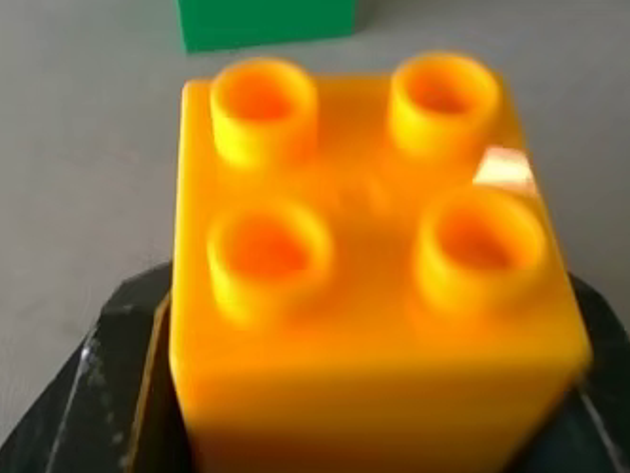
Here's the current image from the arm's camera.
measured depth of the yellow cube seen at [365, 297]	65 millimetres.
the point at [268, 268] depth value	64 millimetres.
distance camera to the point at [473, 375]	63 millimetres.
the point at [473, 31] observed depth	140 millimetres.
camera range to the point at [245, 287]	61 millimetres.
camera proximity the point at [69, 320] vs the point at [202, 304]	The point at [202, 304].
